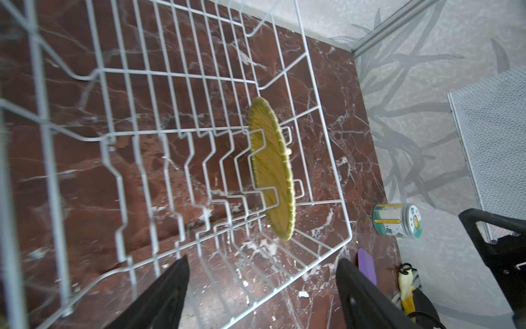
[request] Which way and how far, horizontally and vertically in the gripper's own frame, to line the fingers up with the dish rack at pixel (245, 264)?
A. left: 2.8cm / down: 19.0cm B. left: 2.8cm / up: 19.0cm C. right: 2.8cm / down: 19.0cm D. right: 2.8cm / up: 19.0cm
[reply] A
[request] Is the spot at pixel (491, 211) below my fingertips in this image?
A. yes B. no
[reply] B
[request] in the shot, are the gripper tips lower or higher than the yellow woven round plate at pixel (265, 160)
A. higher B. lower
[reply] B
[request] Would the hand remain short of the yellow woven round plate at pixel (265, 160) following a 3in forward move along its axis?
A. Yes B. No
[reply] A
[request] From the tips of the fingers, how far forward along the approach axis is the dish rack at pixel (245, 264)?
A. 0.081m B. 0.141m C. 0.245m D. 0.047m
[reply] B
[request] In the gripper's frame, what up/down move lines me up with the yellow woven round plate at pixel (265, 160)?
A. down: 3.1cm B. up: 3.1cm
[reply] A
